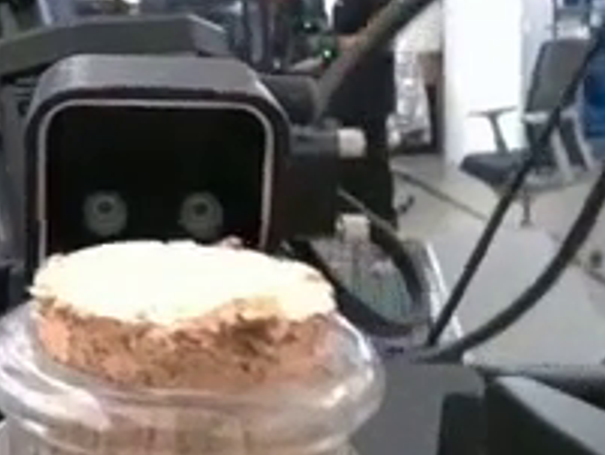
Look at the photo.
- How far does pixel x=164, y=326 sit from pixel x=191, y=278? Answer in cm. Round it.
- About 1 cm, straight-line.
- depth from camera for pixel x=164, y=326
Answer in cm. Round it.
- 8 cm, roughly.
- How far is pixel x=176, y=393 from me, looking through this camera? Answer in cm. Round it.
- The depth is 8 cm.
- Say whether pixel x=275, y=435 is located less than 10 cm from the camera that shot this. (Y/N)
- Y.
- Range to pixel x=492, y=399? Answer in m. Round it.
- It's about 0.11 m away.
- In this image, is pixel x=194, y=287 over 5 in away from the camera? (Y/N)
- N.
